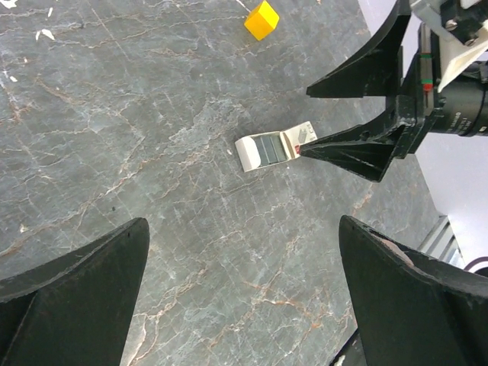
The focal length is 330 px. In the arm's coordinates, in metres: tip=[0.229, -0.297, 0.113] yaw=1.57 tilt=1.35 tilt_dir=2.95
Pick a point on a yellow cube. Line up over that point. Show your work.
Yellow cube: pixel (261, 23)
Where the gripper would land: (142, 256)
Gap right in the picture ≈ 0.089 m
Gap up in the picture ≈ 0.254 m
Picture right, in the arm's axes = (cos(yaw), sin(yaw)) = (cos(1.57), sin(1.57)) = (0.001, 1.000)
Picture up, in the arm's axes = (-sin(yaw), cos(yaw)) = (-1.000, 0.001)
Move = gap right × picture right + gap up × picture up = 0.089 × (0.001, 1.000) + 0.254 × (-1.000, 0.001) = (-0.254, 0.089) m
Goal = tip + move = (0.229, -0.297) + (-0.254, 0.089) = (-0.025, -0.208) m
Distance to move = √((-0.254)² + 0.089²) = 0.269 m
Already lined up (within 0.02 m)? 0.269 ≥ 0.02, so no
